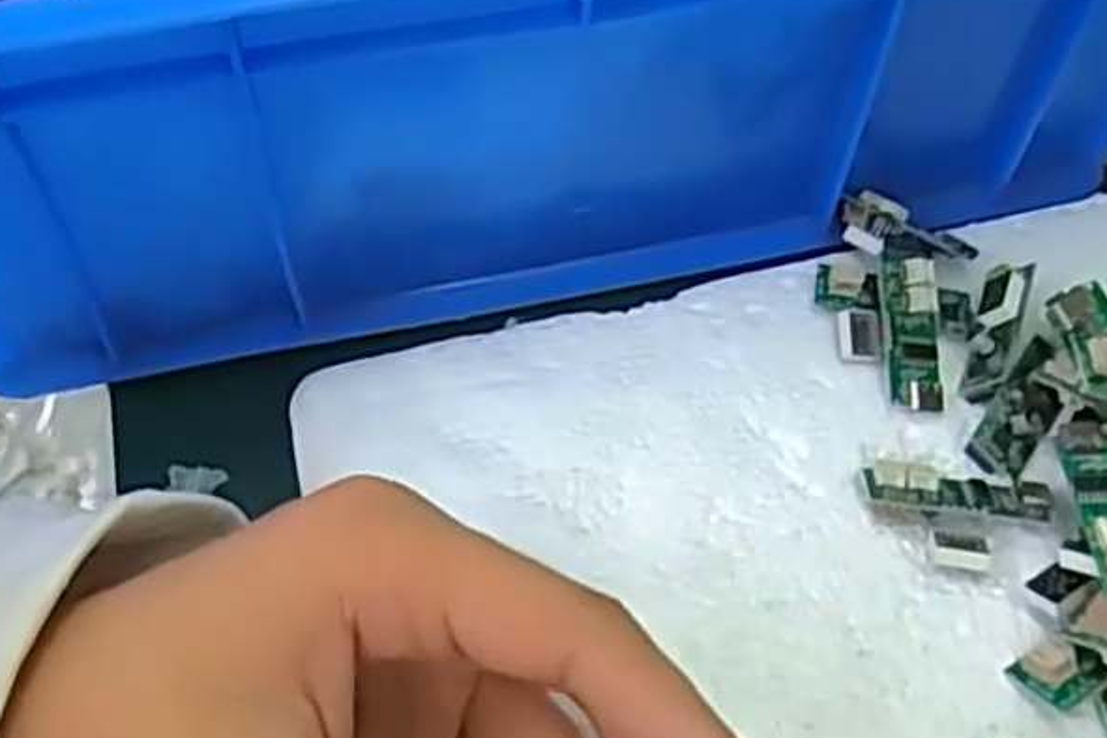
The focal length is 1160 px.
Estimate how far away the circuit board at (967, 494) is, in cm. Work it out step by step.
Edges: (859, 482), (1052, 509)
Real size: about 4.5 cm
Size in pixels = sqrt((1052 - 859)^2 + (509 - 482)^2) = 195 px
Depth = focal length * real size / size in pixels = 1160 * 4.5 / 195 = 26.8 cm
